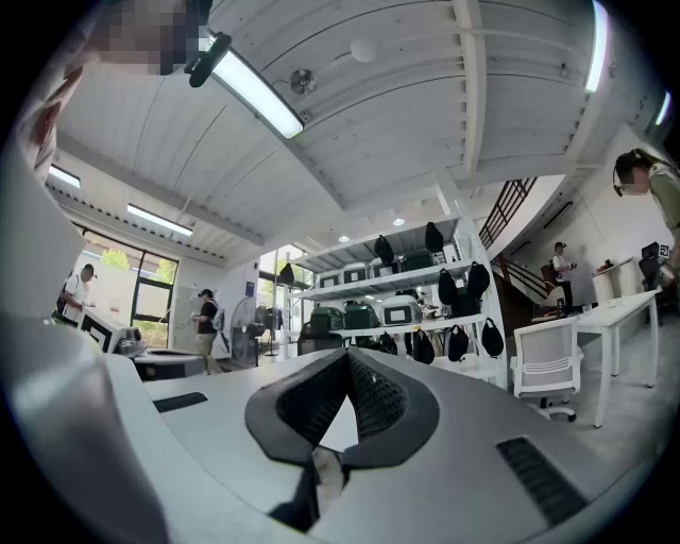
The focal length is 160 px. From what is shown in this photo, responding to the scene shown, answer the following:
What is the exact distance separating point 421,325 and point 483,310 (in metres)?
0.591

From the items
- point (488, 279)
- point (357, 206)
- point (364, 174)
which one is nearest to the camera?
point (488, 279)

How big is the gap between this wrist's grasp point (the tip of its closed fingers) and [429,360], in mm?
1183

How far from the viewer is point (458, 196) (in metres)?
1.570

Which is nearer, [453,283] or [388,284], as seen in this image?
[453,283]

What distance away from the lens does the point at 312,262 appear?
1.956 meters

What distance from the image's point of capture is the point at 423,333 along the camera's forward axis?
1.061 meters

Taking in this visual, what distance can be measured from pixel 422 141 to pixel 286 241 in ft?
8.854

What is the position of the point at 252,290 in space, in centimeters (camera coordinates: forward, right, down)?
(443.2, -284.5, 58.7)

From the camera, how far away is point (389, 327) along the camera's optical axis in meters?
1.207

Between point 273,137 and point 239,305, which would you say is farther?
point 239,305

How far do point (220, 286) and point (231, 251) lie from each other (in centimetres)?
105.4

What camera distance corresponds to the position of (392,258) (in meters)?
1.325

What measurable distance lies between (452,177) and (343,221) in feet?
5.384

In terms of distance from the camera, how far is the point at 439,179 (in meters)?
1.750

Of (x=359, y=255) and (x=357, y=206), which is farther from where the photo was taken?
(x=357, y=206)

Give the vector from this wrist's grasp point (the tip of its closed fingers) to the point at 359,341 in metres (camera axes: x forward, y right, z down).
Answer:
(2.138, 0.199, 0.982)

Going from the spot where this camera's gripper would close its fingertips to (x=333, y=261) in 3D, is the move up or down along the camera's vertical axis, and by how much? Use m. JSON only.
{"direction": "up", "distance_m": 0.170}

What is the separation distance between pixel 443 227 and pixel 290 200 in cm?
210.7

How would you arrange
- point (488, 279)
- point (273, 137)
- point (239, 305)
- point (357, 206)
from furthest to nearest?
point (239, 305) → point (357, 206) → point (273, 137) → point (488, 279)

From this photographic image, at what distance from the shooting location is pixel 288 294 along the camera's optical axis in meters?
1.760

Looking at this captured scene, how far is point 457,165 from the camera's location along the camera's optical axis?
1.693 meters

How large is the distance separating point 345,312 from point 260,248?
271.3 cm

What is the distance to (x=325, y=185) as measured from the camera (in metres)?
1.921

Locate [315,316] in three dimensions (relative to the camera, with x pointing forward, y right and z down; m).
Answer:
(1.620, -0.328, 0.468)

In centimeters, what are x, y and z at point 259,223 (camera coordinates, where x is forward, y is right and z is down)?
(272.7, -162.1, -88.9)

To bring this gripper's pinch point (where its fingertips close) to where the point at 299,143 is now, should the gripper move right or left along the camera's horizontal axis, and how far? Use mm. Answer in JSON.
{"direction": "left", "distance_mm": 508}
